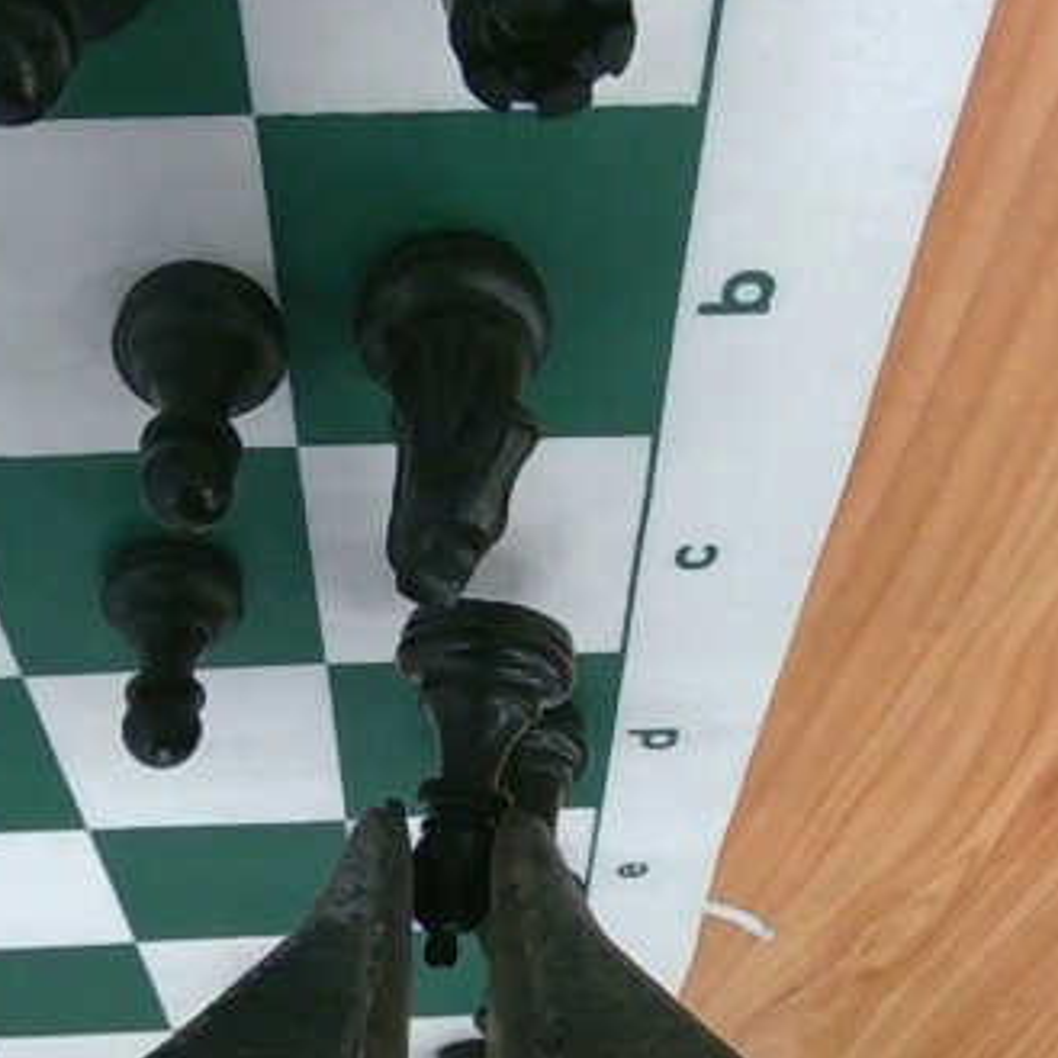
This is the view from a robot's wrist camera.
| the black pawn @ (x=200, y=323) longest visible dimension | 0.021 metres |
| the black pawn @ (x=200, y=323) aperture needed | 0.012 metres |
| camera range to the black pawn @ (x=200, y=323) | 0.122 metres |
